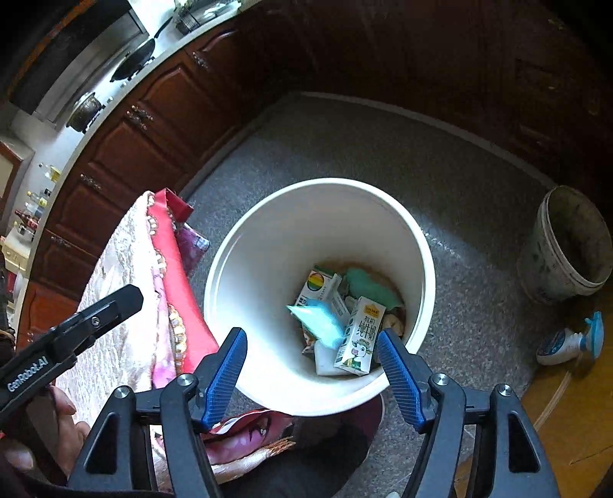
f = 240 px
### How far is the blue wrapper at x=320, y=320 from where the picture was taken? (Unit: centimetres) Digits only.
39.7

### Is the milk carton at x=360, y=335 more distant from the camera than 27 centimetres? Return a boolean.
True

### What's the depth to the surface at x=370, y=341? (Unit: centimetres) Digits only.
35.5

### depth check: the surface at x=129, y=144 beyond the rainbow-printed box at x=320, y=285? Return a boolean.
True

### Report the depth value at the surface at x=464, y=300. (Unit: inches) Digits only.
21.5

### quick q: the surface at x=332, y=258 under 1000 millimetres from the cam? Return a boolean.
True

